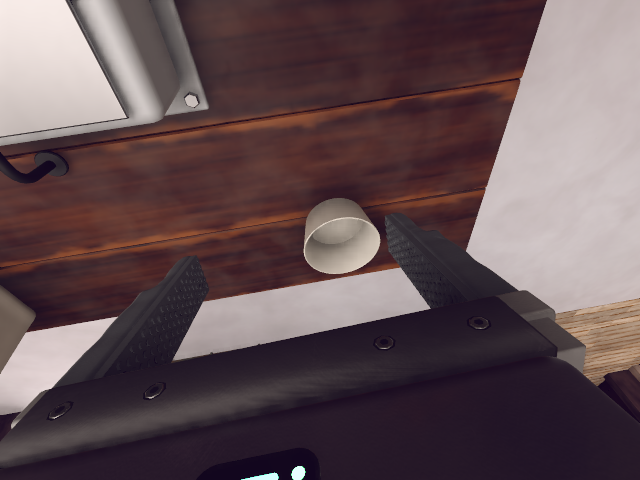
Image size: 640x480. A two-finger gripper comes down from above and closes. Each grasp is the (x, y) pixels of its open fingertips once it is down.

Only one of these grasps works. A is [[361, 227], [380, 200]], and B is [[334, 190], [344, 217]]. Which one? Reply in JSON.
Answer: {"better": "B", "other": "blocked"}

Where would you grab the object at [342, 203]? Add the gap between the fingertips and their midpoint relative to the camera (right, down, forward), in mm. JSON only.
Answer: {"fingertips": [[348, 222], [361, 188]], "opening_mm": 51, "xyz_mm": [43, -42, 382]}

